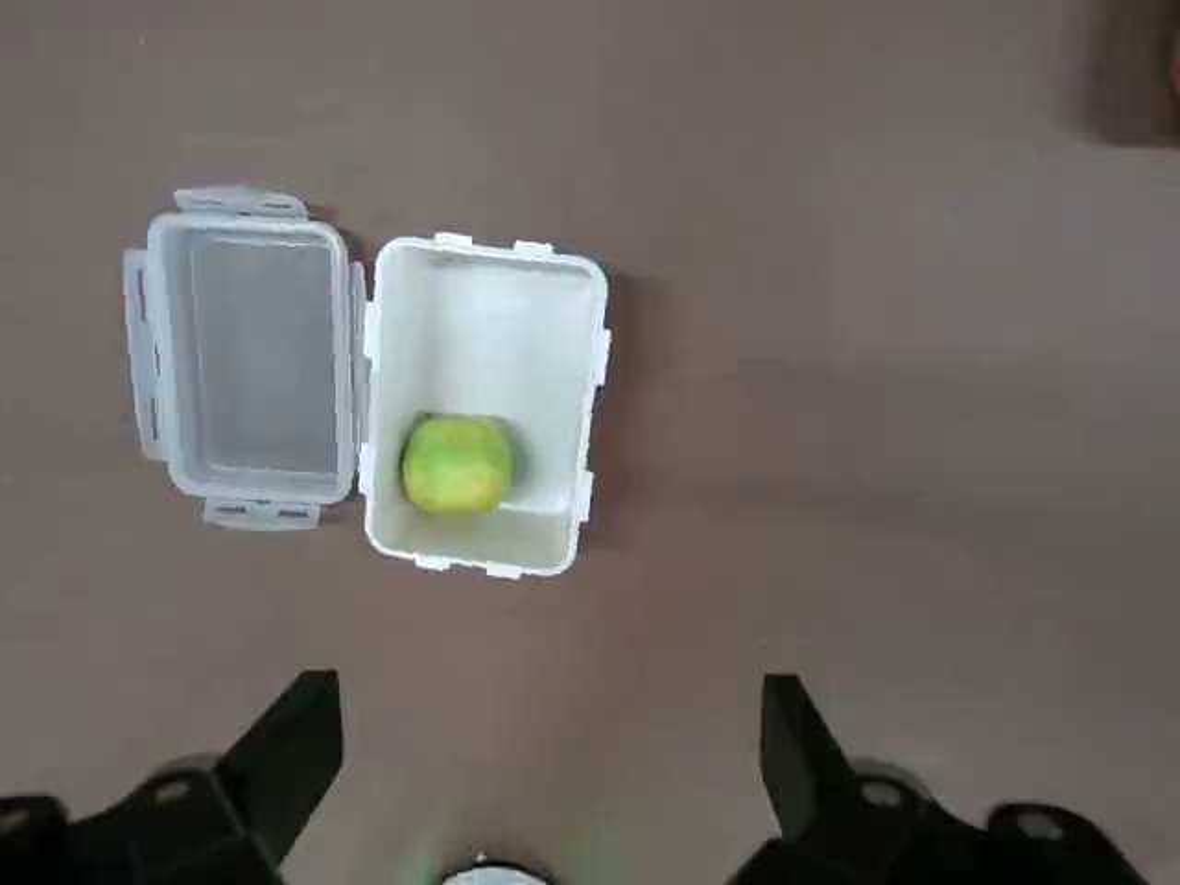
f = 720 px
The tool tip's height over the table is 43.2 centimeters.
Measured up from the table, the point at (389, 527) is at 8.6 centimeters.
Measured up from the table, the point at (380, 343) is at 9.8 centimeters.
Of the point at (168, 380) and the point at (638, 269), the point at (638, 269) is lower.
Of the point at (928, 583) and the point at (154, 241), the point at (154, 241) is higher.
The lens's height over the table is 57.1 centimeters.
